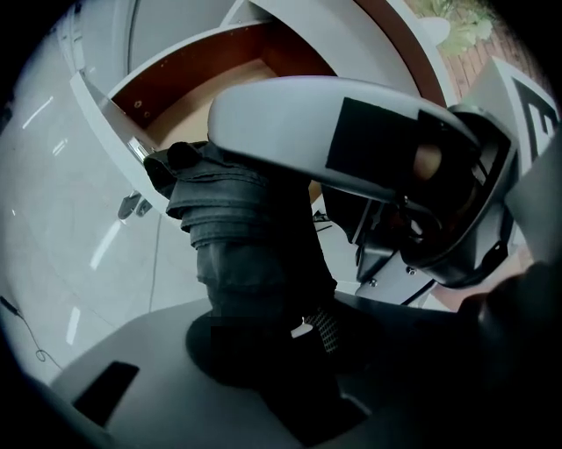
Point (187,253) has a depth from the camera of 49.7 cm.
Point (176,270) has a depth from the camera of 46.0 cm.
Point (187,284) has a depth from the camera of 47.7 cm.
Point (192,117) has a depth from the camera of 15.8 cm.
